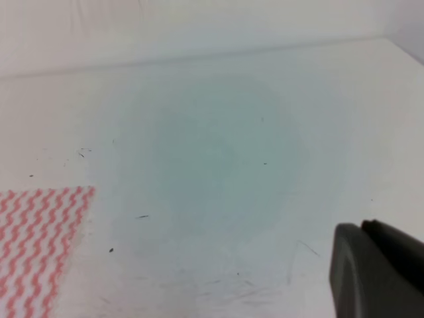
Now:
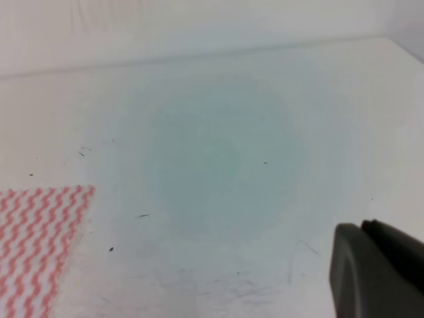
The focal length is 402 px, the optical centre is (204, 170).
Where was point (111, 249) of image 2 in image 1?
[111, 250]
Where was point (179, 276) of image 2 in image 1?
[178, 277]
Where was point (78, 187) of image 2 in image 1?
[78, 188]
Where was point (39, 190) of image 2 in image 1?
[39, 191]
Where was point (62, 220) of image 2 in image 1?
[62, 221]
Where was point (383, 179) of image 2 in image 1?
[382, 180]
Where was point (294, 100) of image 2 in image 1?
[293, 101]
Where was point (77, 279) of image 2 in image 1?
[77, 280]
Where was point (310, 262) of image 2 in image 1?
[309, 263]
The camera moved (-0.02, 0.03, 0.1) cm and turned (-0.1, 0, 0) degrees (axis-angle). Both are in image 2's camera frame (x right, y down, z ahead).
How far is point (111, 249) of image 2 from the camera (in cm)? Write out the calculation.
In image 1: (111, 250)
Lens distortion: small
Without the rotation = (111, 250) rotated by (0.1, 0, 0) degrees = (111, 249)
Parallax in x = 111 - 111 = 0 px, too small to triangulate
Depth ≈ 34.6 cm
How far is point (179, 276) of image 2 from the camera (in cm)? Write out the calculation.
In image 1: (178, 277)
Lens distortion: small
Without the rotation = (178, 277) rotated by (0.1, 0, 0) degrees = (178, 276)
Parallax in x = 178 - 179 = -1 px, too small to triangulate
Depth ≈ 31.6 cm
